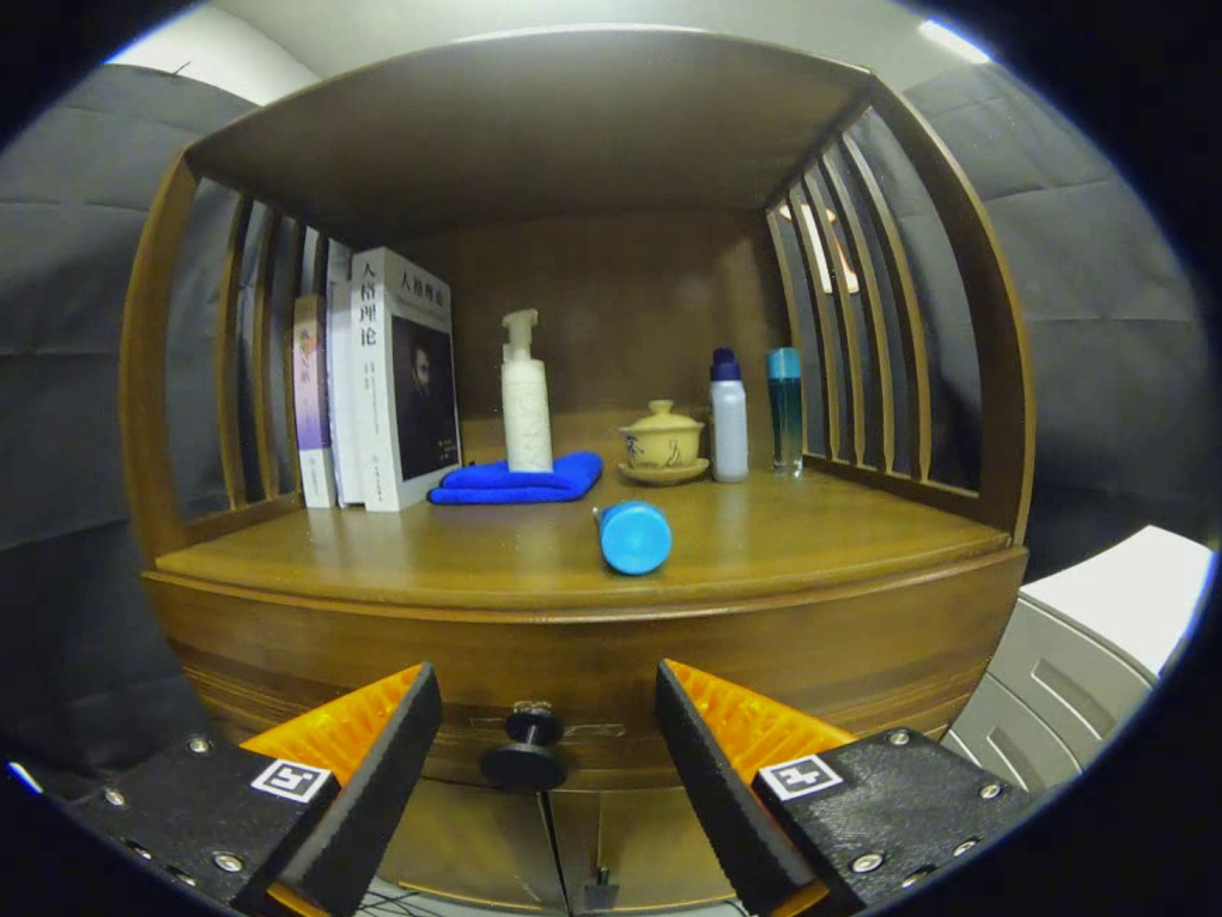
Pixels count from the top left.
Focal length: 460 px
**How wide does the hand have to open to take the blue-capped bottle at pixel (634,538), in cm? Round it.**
3 centimetres

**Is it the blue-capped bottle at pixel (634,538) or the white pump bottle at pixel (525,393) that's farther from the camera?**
the white pump bottle

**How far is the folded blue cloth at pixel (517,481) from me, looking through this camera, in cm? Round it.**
39 centimetres

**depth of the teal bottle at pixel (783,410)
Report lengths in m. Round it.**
0.41 metres

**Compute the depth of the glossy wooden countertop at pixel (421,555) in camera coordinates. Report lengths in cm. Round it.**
26 centimetres

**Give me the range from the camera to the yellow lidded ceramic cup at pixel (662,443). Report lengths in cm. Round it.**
40 centimetres

